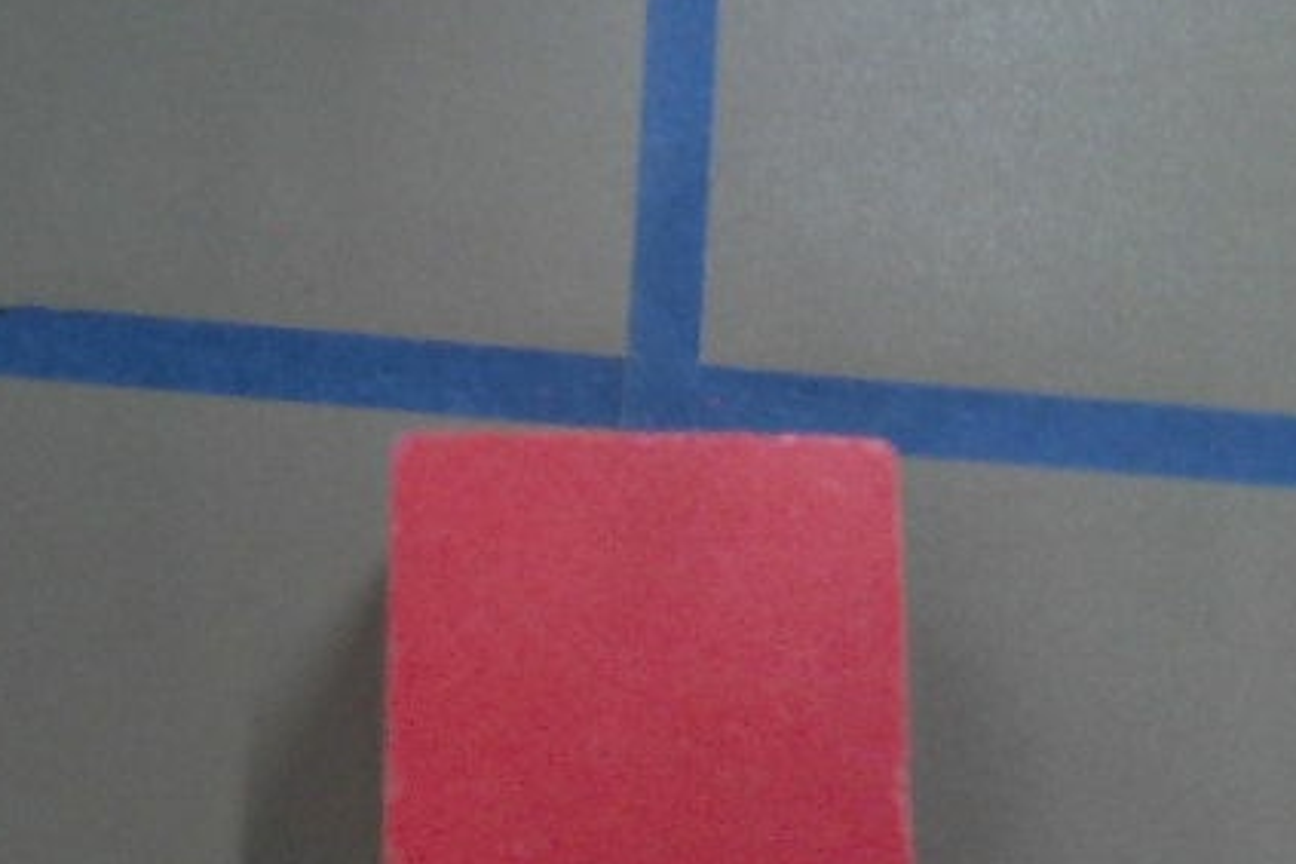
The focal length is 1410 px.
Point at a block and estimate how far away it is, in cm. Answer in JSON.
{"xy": [654, 681], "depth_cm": 14.2}
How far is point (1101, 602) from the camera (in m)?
0.195
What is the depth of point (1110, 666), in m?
0.193
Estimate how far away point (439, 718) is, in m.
0.142
